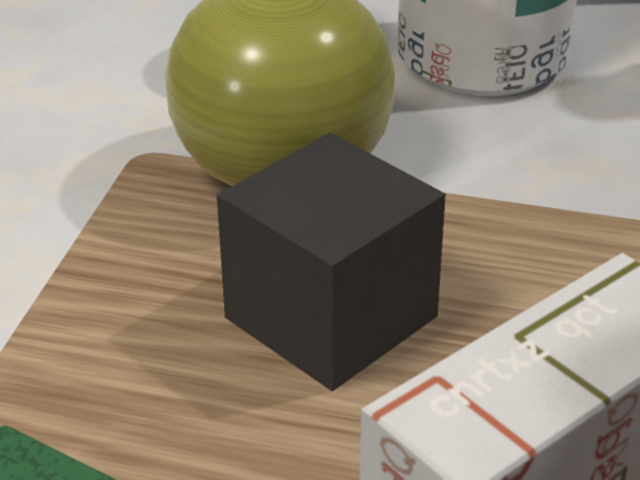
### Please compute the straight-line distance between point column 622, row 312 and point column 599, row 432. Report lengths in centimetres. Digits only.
2.9

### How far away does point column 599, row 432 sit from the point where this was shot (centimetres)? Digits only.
24.4

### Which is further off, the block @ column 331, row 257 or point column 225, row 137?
point column 225, row 137

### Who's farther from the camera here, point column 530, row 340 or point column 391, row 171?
point column 391, row 171

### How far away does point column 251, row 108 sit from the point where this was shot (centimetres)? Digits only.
40.1

